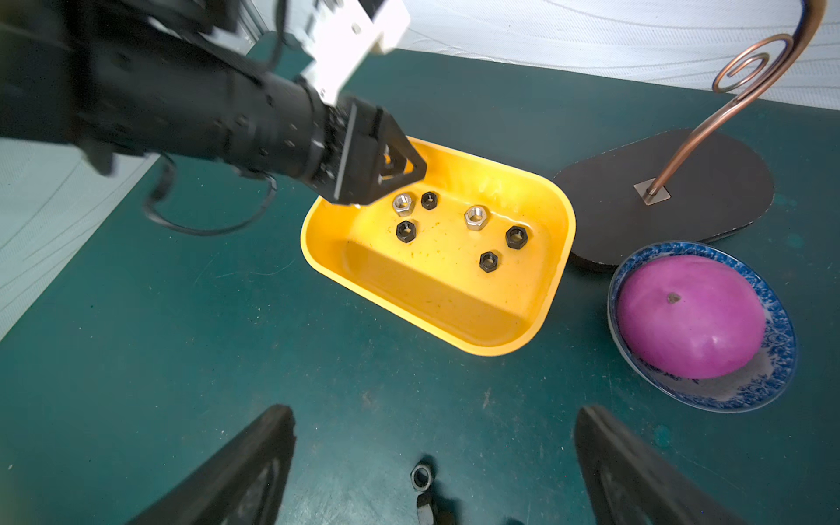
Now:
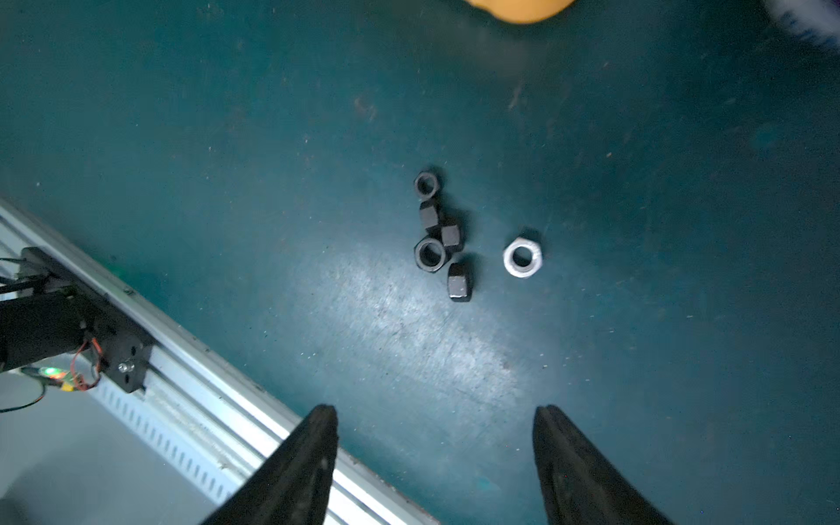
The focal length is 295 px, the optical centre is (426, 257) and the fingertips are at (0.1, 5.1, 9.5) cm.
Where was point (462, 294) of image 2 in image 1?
out of view
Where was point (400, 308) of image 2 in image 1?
out of view
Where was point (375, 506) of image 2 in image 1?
out of view
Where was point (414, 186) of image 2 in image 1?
[411, 477]
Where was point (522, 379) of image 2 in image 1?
out of view
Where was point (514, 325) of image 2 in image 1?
out of view
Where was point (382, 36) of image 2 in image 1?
[387, 348]
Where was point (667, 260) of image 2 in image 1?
out of view
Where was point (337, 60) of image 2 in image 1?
[351, 363]
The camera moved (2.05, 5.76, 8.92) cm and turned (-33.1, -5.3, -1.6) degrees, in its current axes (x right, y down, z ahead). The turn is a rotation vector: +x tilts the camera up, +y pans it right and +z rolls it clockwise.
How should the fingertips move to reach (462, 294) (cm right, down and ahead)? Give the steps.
In image 1: out of view, so can't triangulate
Depth by eye: about 20.6 cm
Right of the camera: about 2.5 cm
Down from the camera: about 2.4 cm
Offset = (right, down, depth) - fingertips = (2.5, 2.4, 20.6) - (0.1, 5.1, 9.5) = (2.4, -2.7, 11.1) cm
Would closing now pinch that exact spot? no
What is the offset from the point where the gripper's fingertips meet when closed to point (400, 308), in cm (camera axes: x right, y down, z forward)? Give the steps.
In image 1: out of view, so can't triangulate
Depth by eye: about 23.5 cm
Right of the camera: about -2.0 cm
Down from the camera: about 3.8 cm
Offset = (right, down, depth) - fingertips = (-2.0, 3.8, 23.5) - (0.1, 5.1, 9.5) = (-2.1, -1.3, 14.0) cm
Would closing now pinch that exact spot? no
